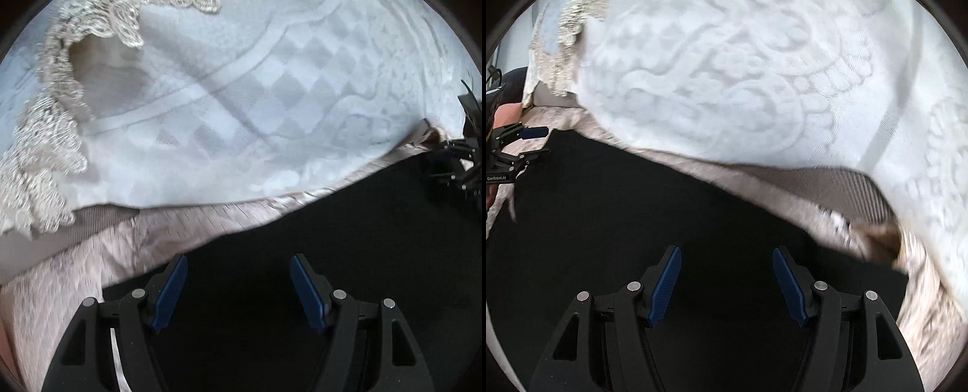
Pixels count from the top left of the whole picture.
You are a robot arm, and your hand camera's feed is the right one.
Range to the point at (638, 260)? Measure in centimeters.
roughly 13.6 cm
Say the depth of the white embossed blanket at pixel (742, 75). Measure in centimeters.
roughly 11.2 cm
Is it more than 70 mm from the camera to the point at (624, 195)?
yes
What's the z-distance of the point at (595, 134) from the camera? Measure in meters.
roughly 0.227 m
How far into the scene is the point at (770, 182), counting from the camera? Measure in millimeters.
roughly 179 mm
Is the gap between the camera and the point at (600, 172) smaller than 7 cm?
no
